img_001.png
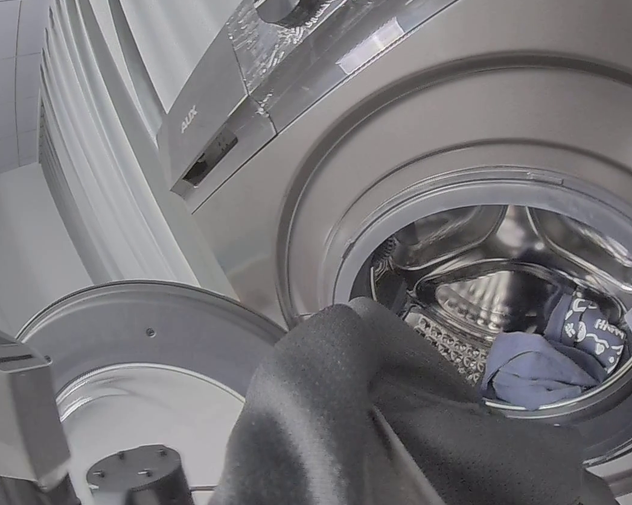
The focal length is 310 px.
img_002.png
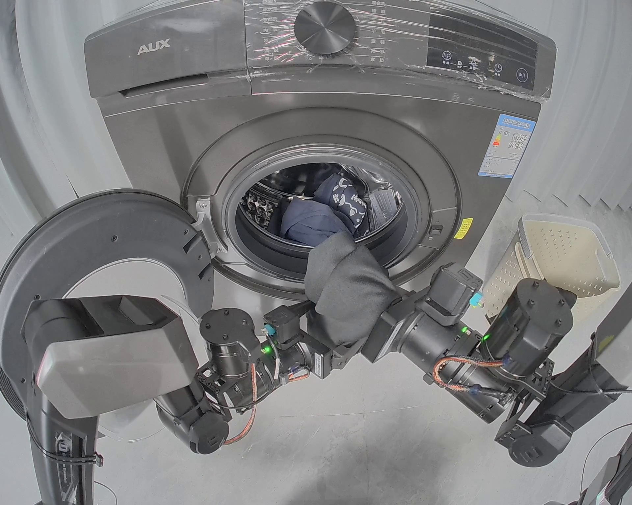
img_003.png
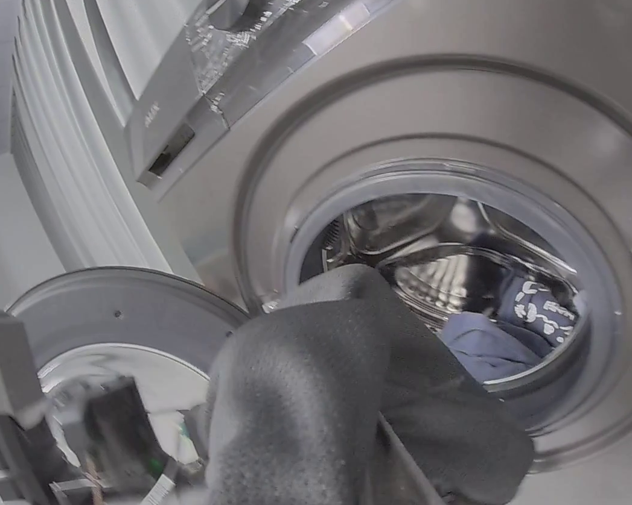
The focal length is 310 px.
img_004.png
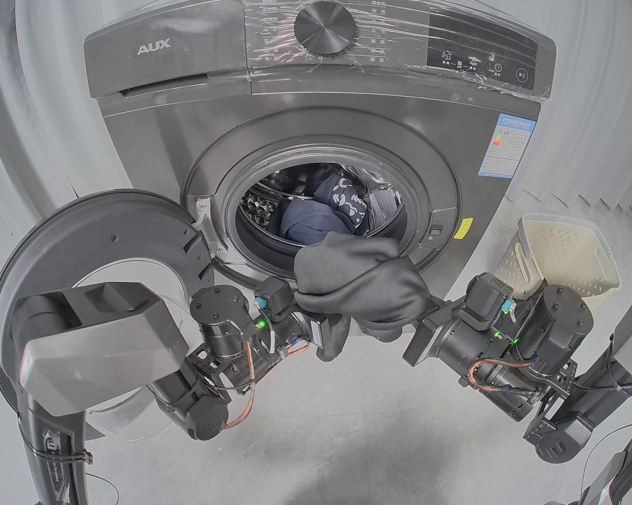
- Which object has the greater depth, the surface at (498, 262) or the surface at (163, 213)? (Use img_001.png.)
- the surface at (163, 213)
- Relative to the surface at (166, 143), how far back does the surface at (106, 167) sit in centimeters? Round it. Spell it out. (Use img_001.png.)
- one hundred twelve centimetres
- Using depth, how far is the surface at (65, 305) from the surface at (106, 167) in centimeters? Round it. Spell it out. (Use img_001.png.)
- one hundred fifty-six centimetres
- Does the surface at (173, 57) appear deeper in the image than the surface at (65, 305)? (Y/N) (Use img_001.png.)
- Y
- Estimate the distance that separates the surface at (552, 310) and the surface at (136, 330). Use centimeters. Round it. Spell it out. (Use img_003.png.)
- fifty-nine centimetres
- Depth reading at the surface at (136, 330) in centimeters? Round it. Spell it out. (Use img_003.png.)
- thirty-two centimetres
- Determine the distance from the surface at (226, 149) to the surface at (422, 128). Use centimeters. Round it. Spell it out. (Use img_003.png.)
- eighteen centimetres
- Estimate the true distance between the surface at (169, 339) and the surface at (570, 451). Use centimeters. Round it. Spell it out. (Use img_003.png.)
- forty-six centimetres
